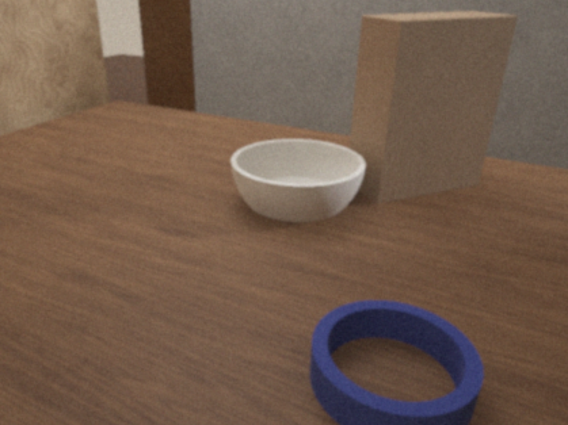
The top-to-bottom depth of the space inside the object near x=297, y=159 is 4 centimetres.
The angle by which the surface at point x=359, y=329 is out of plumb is 0°.
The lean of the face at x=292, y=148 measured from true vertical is 10°.
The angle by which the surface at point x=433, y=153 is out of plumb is 0°.
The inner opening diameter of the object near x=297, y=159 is 13 centimetres.
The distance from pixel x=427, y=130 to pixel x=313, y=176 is 13 centimetres.
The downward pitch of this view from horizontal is 26°.
